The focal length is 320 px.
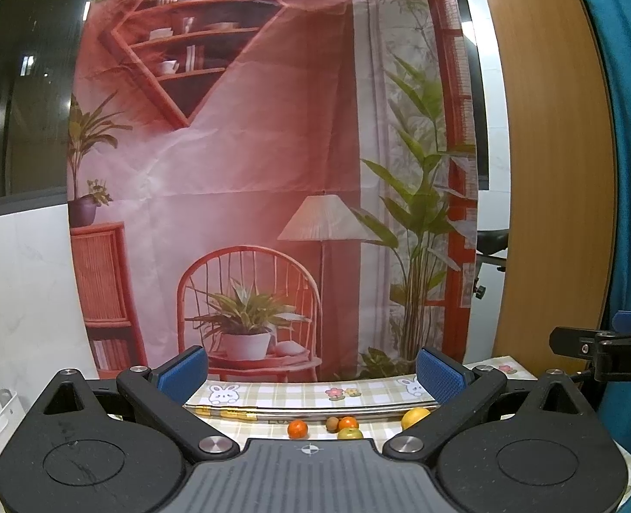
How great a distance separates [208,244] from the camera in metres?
0.840

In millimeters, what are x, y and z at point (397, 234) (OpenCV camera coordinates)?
(235, -64, 902)

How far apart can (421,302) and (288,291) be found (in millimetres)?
408

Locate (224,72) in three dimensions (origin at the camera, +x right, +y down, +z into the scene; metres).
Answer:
(-0.246, -0.509, 0.757)

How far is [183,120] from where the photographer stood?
77.2 centimetres

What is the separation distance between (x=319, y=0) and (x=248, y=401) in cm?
111.0

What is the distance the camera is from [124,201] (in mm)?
784

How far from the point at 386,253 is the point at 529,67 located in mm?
702

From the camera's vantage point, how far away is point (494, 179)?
1334mm

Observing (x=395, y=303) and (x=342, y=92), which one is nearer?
(x=342, y=92)

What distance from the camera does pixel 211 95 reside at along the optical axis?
767 millimetres

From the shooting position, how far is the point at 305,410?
0.604 m

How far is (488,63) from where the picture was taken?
3.938ft

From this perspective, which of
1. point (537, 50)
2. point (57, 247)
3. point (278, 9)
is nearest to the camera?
point (537, 50)

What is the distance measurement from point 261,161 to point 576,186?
827 mm

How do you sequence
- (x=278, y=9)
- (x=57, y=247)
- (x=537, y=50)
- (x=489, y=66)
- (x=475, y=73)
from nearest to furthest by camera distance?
(x=537, y=50), (x=278, y=9), (x=57, y=247), (x=475, y=73), (x=489, y=66)

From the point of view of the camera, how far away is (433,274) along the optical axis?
36.84 inches

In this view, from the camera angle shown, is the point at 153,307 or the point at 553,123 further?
the point at 153,307

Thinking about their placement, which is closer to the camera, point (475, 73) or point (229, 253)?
point (229, 253)

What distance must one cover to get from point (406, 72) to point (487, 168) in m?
0.747

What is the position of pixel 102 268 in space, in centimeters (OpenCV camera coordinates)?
(-62.7, 2.9, 80.2)

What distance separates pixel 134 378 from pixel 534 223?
2.968 ft

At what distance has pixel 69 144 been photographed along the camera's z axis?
72.8 centimetres
